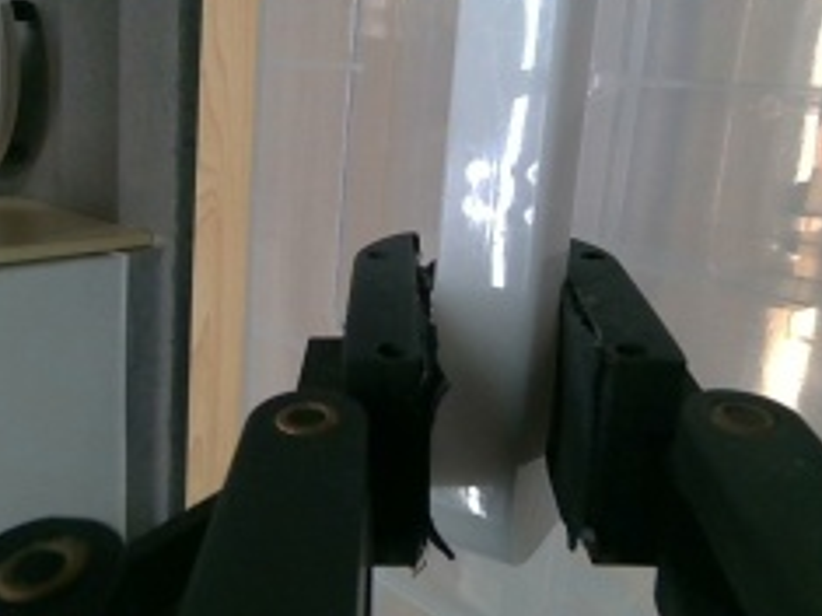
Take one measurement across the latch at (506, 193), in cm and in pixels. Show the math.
Physical size ~ 1.6 cm
Edges: (444, 188), (572, 200)
Apparent size = sqrt((572 - 444)**2 + (200 - 188)**2) = 129 px
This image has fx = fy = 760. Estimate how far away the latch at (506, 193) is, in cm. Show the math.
Distance from the camera = focal length * physical size / apparent size = 760 * 1.6 / 129 = 9.4 cm
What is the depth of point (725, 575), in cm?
6.2
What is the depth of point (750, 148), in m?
0.276
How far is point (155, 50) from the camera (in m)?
1.490
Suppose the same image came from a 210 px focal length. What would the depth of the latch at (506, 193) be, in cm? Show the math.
Distance from the camera = focal length * physical size / apparent size = 210 * 1.6 / 129 = 2.6 cm
